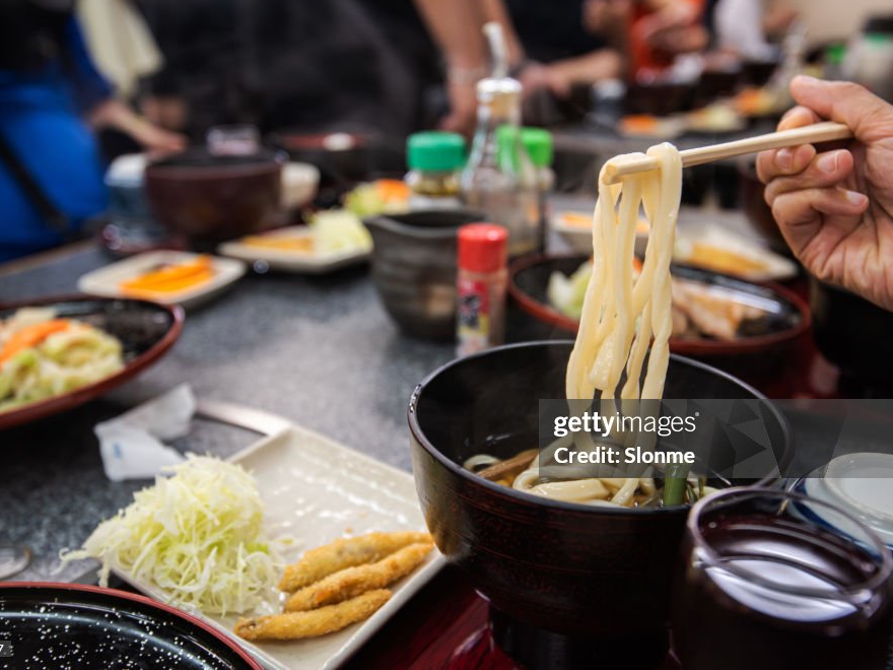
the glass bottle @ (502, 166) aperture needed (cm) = 5.3
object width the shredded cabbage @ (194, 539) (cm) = 8.0
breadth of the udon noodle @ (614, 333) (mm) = 37
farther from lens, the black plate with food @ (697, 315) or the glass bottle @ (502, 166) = glass bottle
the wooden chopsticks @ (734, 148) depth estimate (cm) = 34.2
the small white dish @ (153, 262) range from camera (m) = 0.712
